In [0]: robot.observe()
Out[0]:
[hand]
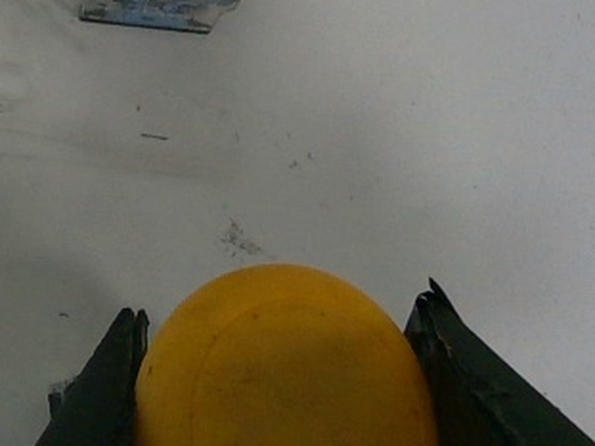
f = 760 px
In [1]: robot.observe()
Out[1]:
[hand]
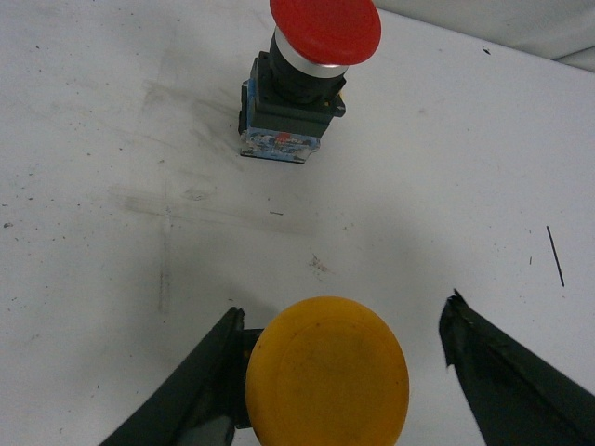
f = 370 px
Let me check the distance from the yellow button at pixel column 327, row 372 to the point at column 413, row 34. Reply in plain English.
The point at column 413, row 34 lies at a distance from the yellow button at pixel column 327, row 372 of about 240 millimeters.
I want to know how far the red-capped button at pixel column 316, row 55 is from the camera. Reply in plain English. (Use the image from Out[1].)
From the lens, the red-capped button at pixel column 316, row 55 is about 114 millimeters away.
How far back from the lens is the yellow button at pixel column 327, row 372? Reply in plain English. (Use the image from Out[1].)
The depth of the yellow button at pixel column 327, row 372 is 76 millimeters.
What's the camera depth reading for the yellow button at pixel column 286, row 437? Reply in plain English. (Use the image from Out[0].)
The yellow button at pixel column 286, row 437 lies at roughly 82 millimeters from the camera.
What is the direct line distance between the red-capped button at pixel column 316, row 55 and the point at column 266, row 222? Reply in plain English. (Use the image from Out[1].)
The real-world distance between the red-capped button at pixel column 316, row 55 and the point at column 266, row 222 is approximately 76 millimeters.
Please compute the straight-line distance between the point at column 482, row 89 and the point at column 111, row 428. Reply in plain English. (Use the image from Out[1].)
From the point at column 482, row 89 to the point at column 111, row 428 it is 278 millimeters.
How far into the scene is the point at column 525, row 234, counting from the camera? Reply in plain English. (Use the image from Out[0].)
Relative to the camera, the point at column 525, row 234 sits at a depth of 206 millimeters.
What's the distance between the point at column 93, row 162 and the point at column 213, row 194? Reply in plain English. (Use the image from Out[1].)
The direct distance between the point at column 93, row 162 and the point at column 213, row 194 works out to 51 millimeters.
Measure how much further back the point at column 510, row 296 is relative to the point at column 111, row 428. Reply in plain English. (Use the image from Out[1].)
The range offset of the point at column 510, row 296 beyond the point at column 111, row 428 is 74 millimeters.
